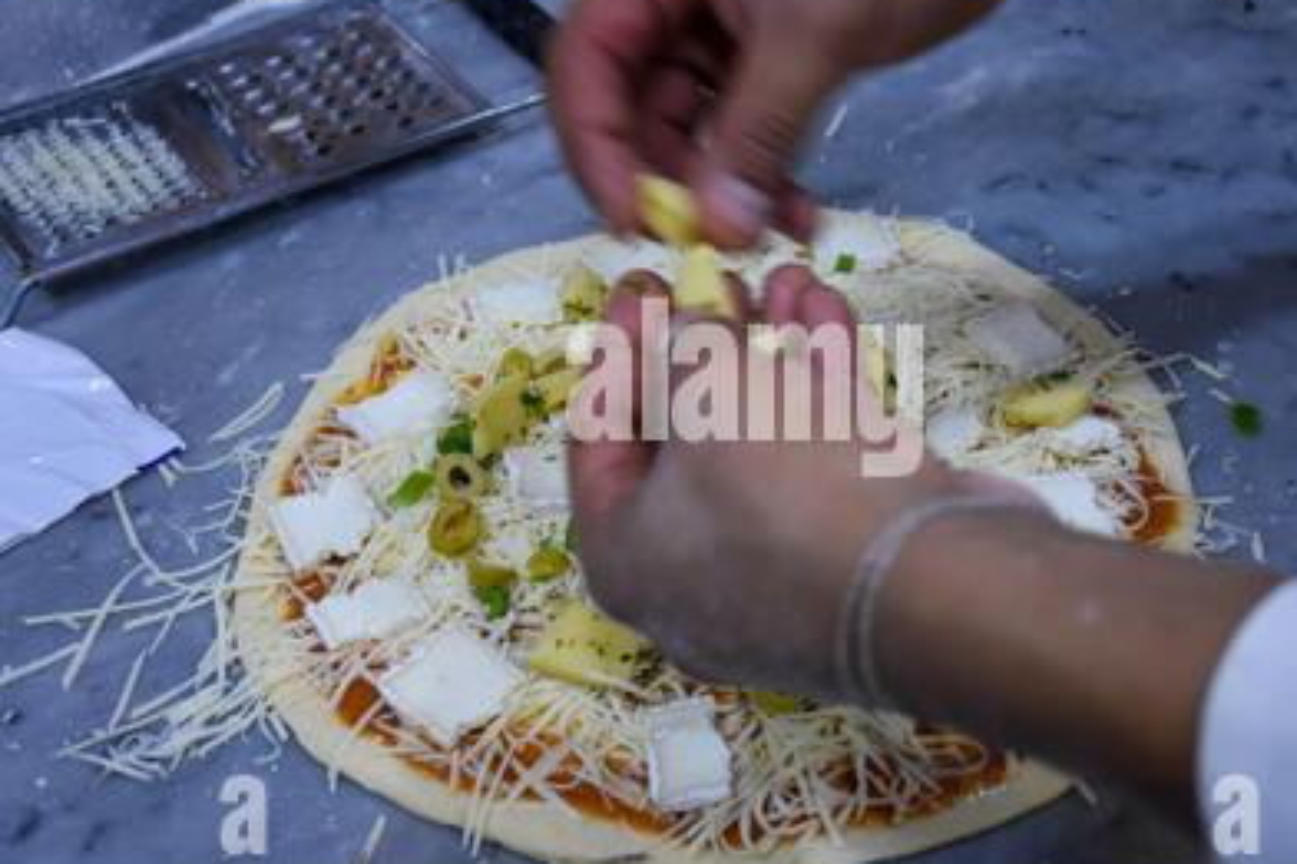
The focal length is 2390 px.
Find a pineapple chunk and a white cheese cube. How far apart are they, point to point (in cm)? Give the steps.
Pineapple chunk: at (587, 647), depth ≈ 80.7 cm
White cheese cube: at (451, 683), depth ≈ 80.8 cm
Gap in the image plane ≈ 4.8 cm
Depth gap = 80.8 − 80.7 = 0.1 cm
Straight-line distance = √(gap in the image plane² + depth gap²) = √(4.8² + 0.1²) = 4.8 cm
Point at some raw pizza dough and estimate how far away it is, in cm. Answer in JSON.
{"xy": [600, 832], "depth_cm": 77.4}
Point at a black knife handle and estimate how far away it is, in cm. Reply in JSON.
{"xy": [501, 4], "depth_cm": 112.7}
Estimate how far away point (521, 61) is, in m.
1.12
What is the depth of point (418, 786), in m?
0.79
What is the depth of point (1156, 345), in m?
0.93
